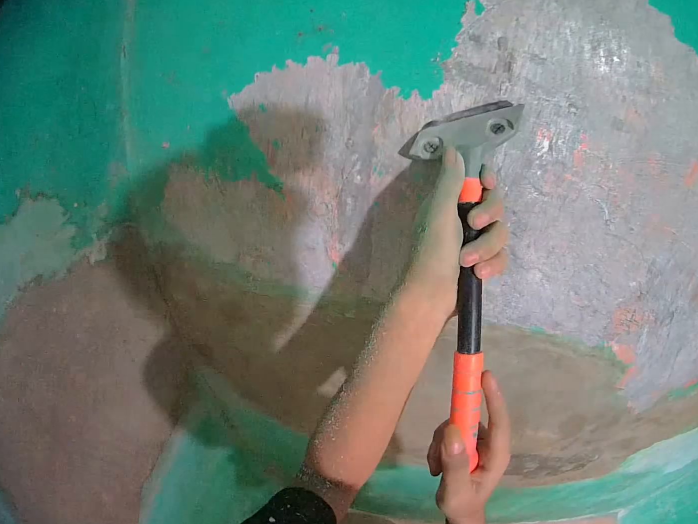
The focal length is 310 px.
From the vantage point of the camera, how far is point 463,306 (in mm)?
224

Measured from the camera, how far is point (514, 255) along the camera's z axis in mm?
304

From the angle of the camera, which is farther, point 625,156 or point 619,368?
point 619,368

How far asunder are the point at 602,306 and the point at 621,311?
3.9cm

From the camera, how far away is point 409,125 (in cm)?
26.3

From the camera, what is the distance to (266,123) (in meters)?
0.298

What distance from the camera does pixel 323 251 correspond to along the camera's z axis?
0.375 meters

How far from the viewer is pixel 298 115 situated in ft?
0.933

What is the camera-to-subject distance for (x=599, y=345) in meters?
0.329

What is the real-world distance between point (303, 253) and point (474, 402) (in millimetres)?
263

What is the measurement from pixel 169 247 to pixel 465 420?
0.490 meters

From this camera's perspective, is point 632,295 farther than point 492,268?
Yes

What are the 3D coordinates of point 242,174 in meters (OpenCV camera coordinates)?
(-0.129, -0.104, 0.343)

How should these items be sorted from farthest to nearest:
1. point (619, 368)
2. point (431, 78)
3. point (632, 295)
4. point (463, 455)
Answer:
point (619, 368)
point (632, 295)
point (431, 78)
point (463, 455)

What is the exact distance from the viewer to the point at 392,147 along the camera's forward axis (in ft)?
0.922

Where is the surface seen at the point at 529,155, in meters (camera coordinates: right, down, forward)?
(0.167, -0.103, 0.242)

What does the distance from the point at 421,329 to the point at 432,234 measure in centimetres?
7.9

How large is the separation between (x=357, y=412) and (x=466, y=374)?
0.108 meters

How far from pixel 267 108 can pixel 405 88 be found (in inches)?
5.60

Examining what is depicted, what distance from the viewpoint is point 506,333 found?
0.365 metres

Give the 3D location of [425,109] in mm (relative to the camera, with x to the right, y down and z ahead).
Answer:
(65, -140, 250)

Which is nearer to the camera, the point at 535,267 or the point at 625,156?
the point at 625,156

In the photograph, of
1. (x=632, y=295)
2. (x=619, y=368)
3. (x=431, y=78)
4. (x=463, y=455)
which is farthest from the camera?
(x=619, y=368)
